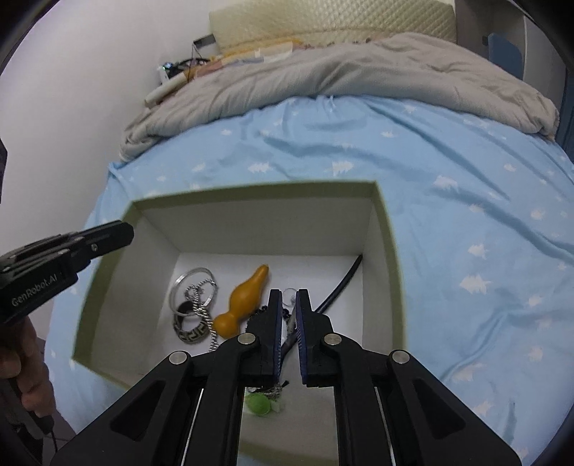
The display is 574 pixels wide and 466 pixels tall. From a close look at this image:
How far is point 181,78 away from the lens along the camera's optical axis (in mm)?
1055

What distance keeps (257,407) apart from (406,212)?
0.268 metres

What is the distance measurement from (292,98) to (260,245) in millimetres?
432

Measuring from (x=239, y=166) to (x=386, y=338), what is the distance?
34.2 centimetres

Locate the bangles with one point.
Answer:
(189,319)

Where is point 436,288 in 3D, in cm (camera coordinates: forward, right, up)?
(18.5, 15.7, -5.0)

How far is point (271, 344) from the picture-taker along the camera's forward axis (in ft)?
0.257

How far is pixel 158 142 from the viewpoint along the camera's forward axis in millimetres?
564

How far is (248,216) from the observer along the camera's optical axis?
7.65 inches

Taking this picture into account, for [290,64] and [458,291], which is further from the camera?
[290,64]

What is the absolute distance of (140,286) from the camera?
210 millimetres

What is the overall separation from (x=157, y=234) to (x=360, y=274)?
0.778 feet

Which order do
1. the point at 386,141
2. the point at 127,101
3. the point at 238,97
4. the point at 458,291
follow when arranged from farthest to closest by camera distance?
the point at 127,101, the point at 238,97, the point at 386,141, the point at 458,291

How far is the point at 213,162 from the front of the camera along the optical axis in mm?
390

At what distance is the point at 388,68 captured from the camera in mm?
375

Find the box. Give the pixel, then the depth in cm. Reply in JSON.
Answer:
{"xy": [385, 229], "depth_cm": 12.8}

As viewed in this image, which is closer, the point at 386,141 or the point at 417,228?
the point at 417,228

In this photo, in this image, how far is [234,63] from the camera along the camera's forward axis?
3.102 ft

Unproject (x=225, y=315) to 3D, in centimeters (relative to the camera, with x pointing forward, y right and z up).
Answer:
(20.4, -5.8, -7.5)
